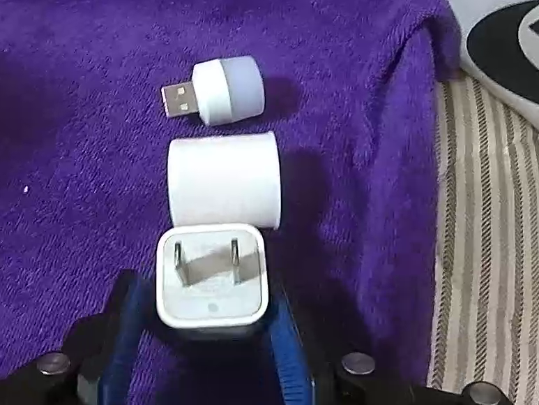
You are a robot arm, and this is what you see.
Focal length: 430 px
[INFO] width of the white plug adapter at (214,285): 3 cm.
